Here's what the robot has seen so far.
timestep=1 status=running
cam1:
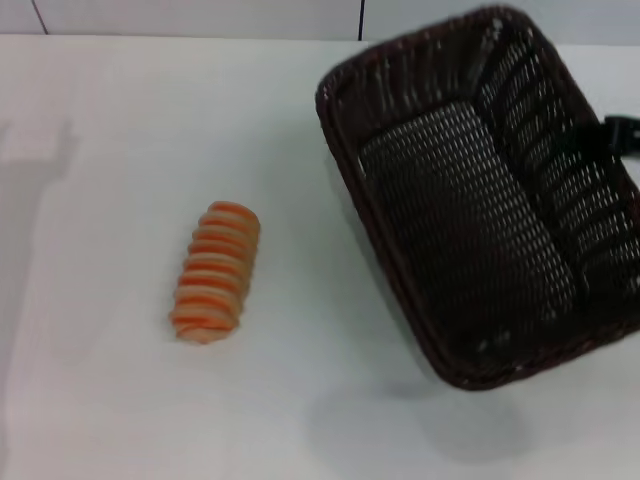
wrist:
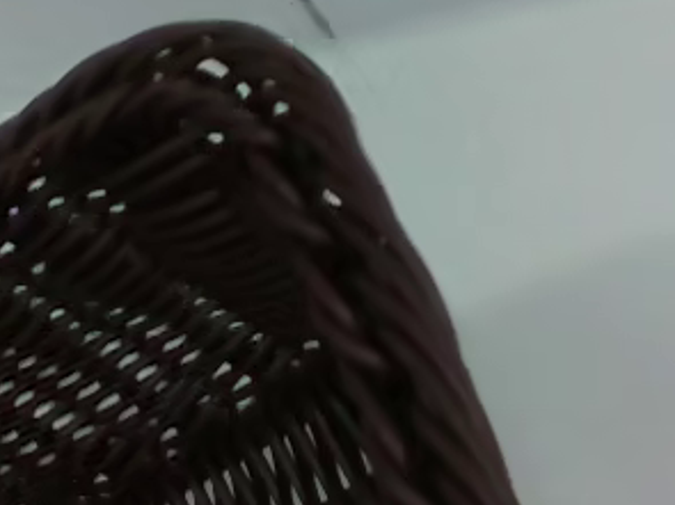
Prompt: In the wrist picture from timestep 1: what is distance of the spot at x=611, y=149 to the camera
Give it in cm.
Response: 40.3

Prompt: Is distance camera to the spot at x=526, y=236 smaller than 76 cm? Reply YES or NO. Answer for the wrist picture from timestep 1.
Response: YES

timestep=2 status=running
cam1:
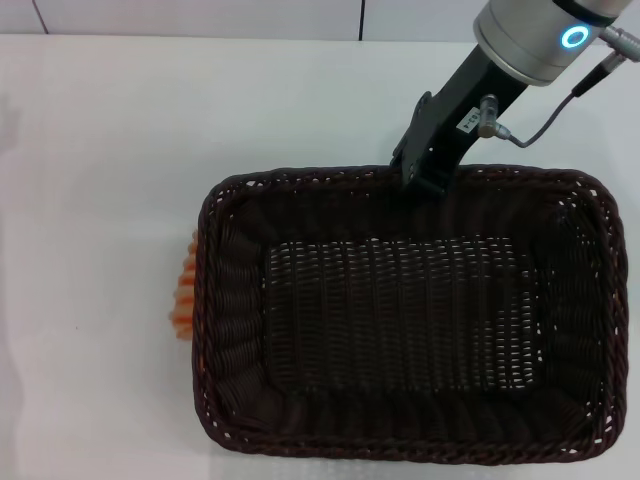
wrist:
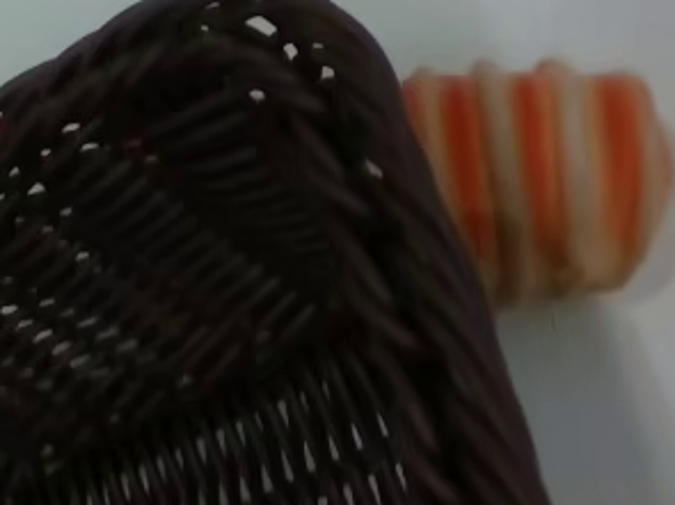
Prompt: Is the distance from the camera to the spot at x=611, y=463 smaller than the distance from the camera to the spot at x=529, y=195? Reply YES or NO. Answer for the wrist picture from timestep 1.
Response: YES

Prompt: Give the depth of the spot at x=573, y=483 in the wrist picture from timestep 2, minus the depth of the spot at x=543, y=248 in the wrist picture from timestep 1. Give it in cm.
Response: -5.5

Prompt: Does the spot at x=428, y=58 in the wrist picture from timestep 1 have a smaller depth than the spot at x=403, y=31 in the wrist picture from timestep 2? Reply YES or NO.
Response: NO

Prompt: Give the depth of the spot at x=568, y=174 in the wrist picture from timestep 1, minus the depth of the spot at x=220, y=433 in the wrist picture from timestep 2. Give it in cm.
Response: 6.1

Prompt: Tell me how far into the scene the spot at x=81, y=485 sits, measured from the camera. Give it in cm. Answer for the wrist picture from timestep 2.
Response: 34.8

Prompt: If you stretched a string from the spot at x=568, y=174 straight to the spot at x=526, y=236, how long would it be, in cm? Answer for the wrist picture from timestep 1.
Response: 2.3

